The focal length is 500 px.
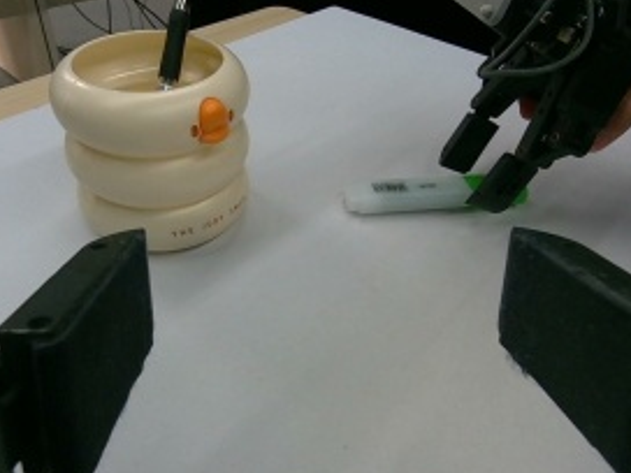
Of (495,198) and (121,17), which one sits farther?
(121,17)

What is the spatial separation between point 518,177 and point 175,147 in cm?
19.1

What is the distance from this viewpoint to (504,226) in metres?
0.33

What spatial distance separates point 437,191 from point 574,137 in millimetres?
89

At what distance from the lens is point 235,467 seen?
7.93 inches

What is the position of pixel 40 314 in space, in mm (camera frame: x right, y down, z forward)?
(-38, 11, 67)

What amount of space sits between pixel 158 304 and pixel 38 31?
1.64 m

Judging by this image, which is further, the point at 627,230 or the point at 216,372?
the point at 627,230

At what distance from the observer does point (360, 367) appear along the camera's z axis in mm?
243

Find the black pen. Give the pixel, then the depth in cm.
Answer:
[175,40], 26.7 cm

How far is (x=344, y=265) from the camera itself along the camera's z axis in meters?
0.29

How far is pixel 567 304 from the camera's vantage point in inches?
3.32

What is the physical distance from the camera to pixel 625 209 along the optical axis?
14.09 inches

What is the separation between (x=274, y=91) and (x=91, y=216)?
23.5 centimetres

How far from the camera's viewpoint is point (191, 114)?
0.751 ft

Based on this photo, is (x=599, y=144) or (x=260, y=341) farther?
(x=599, y=144)

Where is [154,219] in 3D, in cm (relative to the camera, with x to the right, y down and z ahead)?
(-8.5, -0.9, 26.1)

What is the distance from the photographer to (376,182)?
336 millimetres

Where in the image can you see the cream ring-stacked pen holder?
(154, 142)
